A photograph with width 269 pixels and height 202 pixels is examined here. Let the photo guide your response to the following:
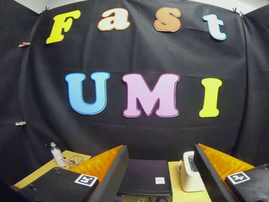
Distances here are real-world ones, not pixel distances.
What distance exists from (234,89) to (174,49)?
569 millimetres

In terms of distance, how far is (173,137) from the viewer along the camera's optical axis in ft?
2.82

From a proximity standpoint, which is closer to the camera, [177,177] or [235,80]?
[177,177]

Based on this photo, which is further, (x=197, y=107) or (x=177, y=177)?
(x=197, y=107)

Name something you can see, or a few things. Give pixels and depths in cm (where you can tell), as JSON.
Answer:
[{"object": "toaster oven", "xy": [145, 185], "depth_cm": 33.8}, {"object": "wire rack", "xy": [75, 160]}, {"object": "pop-up toaster", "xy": [189, 175], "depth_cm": 40.3}, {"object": "bottle", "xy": [57, 155], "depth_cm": 64.2}]

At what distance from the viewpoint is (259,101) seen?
0.68 metres

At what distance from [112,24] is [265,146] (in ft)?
5.15

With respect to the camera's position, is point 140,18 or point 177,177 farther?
point 140,18

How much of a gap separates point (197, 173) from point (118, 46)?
926 millimetres

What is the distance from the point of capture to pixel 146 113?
869 mm

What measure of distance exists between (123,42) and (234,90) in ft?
2.98

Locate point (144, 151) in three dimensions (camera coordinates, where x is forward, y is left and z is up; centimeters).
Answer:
(88.6, -5.6, -40.4)

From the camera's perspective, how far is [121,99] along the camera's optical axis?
880 millimetres

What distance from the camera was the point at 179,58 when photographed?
0.82 metres

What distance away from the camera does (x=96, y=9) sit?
0.82m

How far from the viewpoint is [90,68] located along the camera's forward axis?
2.875 ft

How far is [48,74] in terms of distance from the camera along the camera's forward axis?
88.9cm

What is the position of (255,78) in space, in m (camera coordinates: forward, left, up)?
(0.706, -0.910, 0.189)
